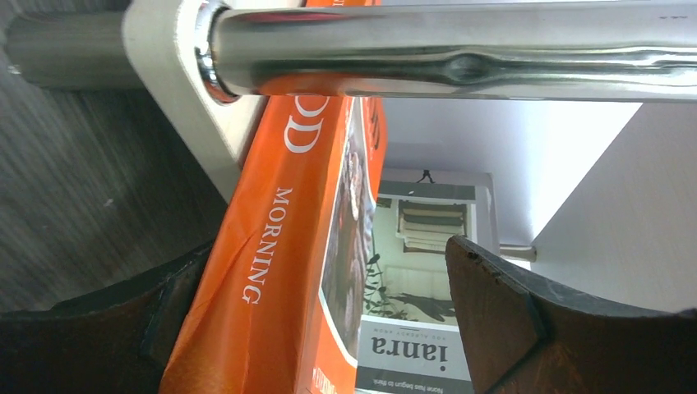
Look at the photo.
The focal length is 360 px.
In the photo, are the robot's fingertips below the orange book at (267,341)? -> no
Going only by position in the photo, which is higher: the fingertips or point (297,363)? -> the fingertips
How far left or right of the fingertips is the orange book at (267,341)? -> left: 19 mm
